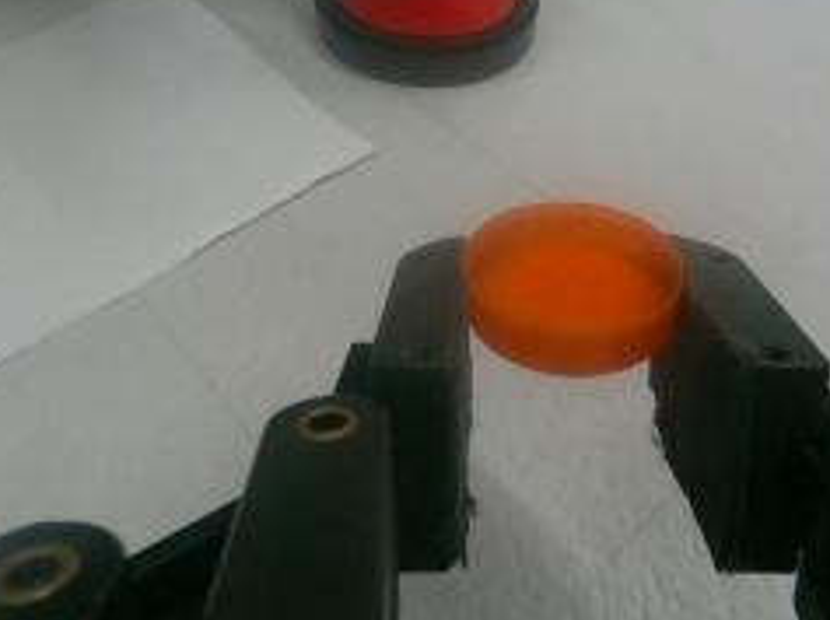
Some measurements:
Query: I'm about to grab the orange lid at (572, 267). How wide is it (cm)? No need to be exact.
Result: Approx. 2 centimetres
